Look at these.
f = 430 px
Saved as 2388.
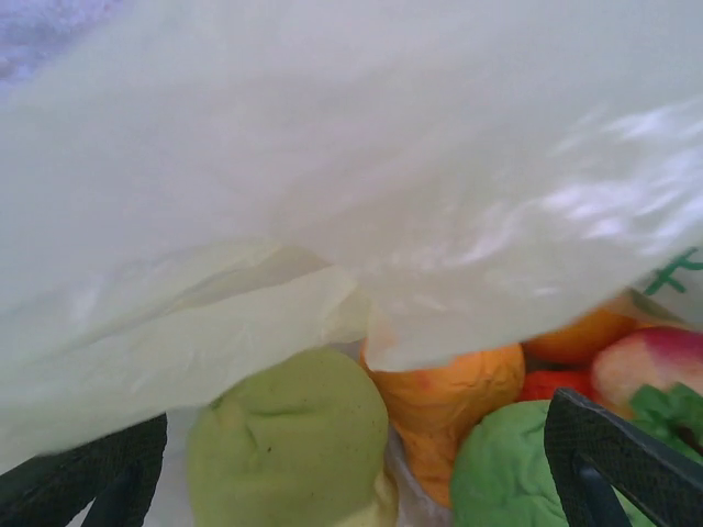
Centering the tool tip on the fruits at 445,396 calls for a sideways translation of 3 centimeters right.
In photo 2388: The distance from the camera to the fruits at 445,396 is 15 centimeters.
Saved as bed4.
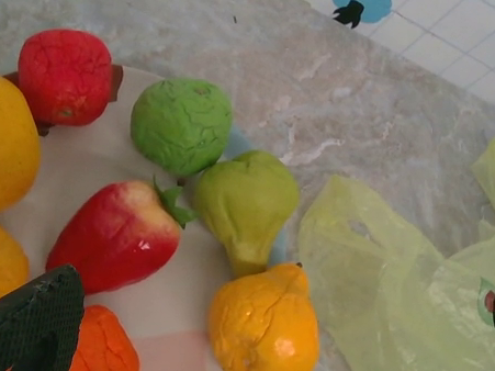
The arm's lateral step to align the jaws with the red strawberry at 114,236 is 10 centimeters left.
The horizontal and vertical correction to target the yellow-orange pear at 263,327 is 1 centimeter left and 13 centimeters down.
